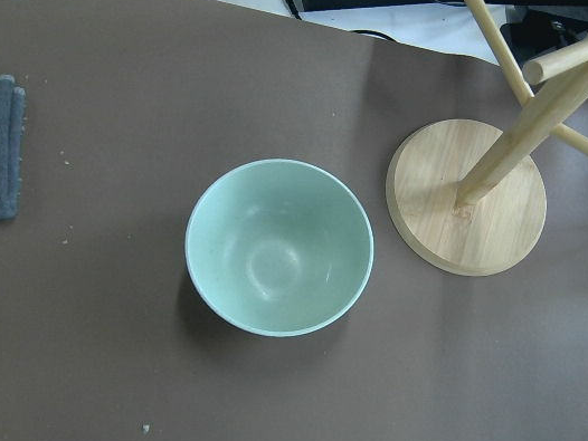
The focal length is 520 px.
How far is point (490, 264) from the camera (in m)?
0.446
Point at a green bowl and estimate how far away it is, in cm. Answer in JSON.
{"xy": [280, 238], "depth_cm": 41.6}
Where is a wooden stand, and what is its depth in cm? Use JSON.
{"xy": [464, 182], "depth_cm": 44.3}
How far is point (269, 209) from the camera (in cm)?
41.0
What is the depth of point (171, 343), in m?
0.393
